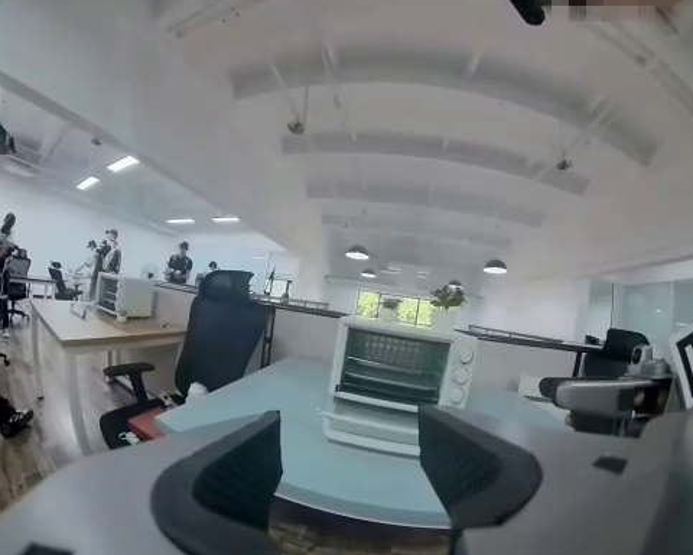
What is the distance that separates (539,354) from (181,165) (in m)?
3.60

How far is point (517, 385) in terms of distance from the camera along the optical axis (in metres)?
0.88

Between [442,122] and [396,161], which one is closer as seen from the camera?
[442,122]

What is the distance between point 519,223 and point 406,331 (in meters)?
4.80

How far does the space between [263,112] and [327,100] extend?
933 millimetres

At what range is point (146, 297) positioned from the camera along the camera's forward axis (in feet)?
3.88

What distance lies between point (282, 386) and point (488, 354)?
0.99 m

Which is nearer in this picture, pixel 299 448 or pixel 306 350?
pixel 299 448

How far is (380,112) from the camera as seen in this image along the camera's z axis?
2.65 m

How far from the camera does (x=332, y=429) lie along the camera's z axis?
1.312 feet

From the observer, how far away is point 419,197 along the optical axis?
4.11m

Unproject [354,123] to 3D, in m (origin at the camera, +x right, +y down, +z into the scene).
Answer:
(0.114, -2.301, 2.946)

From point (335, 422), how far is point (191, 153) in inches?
122.84

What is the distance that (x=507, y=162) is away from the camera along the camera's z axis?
2.91 metres

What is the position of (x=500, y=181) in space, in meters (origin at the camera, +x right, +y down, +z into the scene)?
(2.648, -1.729, 3.230)

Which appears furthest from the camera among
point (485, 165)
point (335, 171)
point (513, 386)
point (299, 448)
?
point (335, 171)

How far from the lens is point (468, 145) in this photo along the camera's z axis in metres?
2.88

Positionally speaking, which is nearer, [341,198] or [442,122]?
[442,122]

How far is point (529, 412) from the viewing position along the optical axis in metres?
0.60

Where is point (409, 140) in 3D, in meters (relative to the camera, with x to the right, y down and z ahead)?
(0.979, -2.182, 3.149)

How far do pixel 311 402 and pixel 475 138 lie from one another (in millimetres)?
3791

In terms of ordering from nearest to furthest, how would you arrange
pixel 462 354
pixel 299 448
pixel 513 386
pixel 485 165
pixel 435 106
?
pixel 299 448, pixel 462 354, pixel 513 386, pixel 435 106, pixel 485 165

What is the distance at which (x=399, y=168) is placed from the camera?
367.4cm
